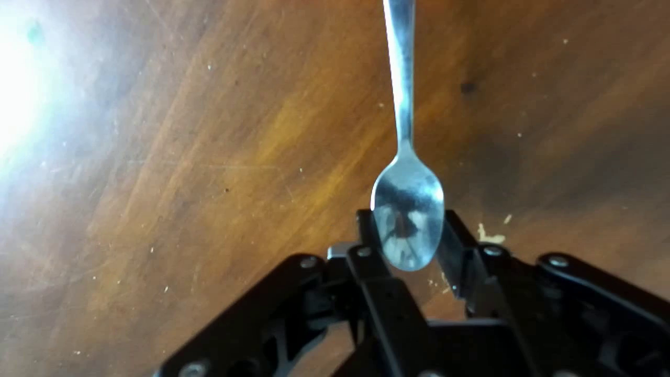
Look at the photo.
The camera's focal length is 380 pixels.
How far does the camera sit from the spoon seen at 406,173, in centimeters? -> Approximately 15.5 cm.
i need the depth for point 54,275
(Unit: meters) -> Roughly 0.229 m.
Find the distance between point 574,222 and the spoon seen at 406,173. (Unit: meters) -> Somewhere around 0.095 m.
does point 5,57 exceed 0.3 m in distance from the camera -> nope
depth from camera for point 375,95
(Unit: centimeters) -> Around 15.9 cm.
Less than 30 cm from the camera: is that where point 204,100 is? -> yep
